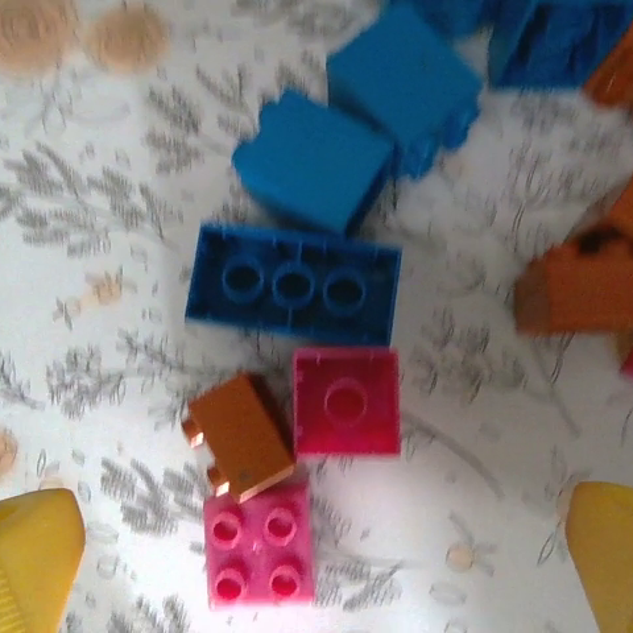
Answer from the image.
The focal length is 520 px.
Moving the orange-brown brick seen at (239, 433) over to the magenta one-stud brick seen at (346, 400) requires a horizontal shift in the frame to the right.
Horizontal side of the fingertips where the magenta four-stud brick seen at (260, 547) appears: left
The vertical direction in the picture that takes the magenta four-stud brick seen at (260, 547) to the magenta one-stud brick seen at (346, 400) is up.
Vertical direction in the photo, the magenta four-stud brick seen at (260, 547) to the orange-brown brick seen at (239, 433): up.
